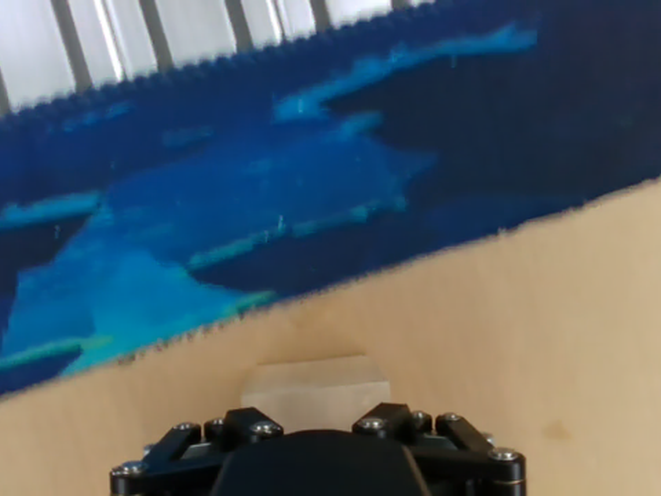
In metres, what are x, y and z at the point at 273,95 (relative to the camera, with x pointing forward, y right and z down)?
(0.309, -0.028, -0.075)

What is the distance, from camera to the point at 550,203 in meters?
0.321

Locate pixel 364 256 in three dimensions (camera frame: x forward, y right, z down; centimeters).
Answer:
(31.3, 1.7, 0.5)

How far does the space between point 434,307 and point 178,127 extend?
156mm

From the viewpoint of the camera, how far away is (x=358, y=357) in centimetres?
30.5

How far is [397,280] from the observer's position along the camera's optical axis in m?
0.313

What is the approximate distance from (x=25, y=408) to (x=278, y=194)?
160 millimetres

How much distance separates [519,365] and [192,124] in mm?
204

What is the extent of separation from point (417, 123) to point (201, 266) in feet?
0.426

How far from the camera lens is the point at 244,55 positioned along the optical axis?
0.308 metres

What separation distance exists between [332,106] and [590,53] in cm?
13.5

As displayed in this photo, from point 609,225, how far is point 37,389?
0.971 feet

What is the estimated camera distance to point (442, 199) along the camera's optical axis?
0.316 m

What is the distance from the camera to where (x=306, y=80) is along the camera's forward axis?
31.0cm

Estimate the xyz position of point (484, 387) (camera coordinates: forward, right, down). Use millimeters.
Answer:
(315, 78, 71)

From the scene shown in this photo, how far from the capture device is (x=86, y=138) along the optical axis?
0.991 feet

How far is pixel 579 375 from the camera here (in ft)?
1.049

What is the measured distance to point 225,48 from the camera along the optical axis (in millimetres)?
307
